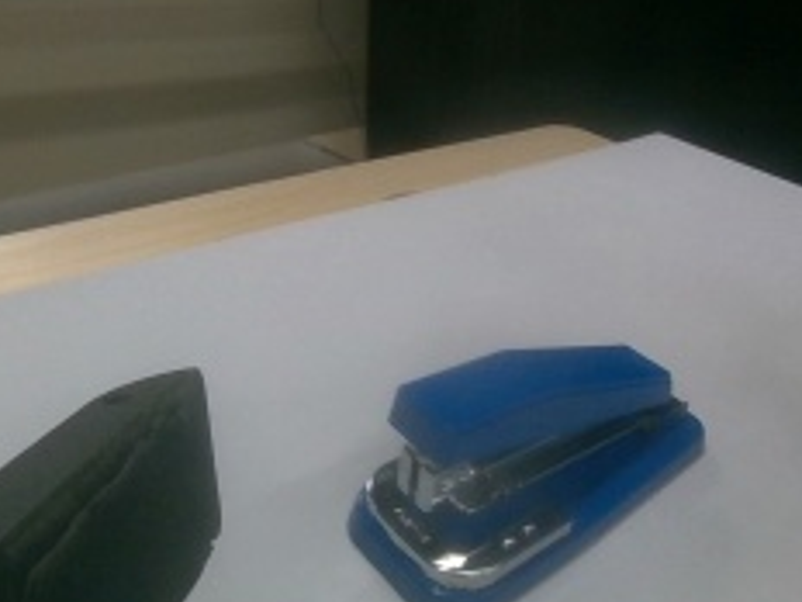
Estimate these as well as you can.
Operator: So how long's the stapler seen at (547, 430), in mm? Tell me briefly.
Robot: Looks like 114 mm.
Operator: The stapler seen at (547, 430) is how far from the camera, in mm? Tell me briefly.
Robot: Somewhere near 223 mm.
